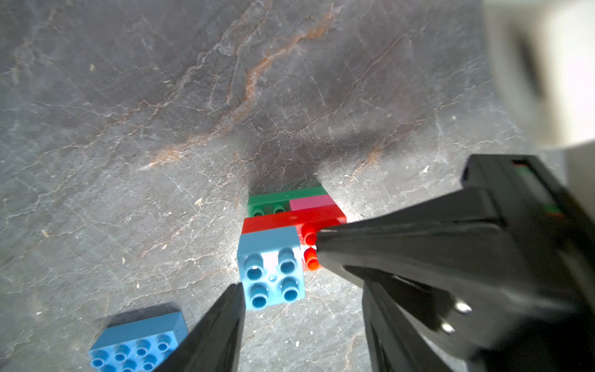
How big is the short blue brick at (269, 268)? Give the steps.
Physical size ~ 3.1 cm
Edges: (240, 273), (302, 263)
Size in the image = sqrt((302 - 240)**2 + (273 - 263)**2) = 63 px
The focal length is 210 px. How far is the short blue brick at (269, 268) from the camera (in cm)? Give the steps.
Distance from the camera = focal length * physical size / size in the image = 210 * 3.1 / 63 = 10.3 cm
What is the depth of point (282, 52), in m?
0.149
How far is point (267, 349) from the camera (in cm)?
21.8
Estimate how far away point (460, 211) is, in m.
0.088
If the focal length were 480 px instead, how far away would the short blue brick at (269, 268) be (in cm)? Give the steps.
Distance from the camera = focal length * physical size / size in the image = 480 * 3.1 / 63 = 23.6 cm
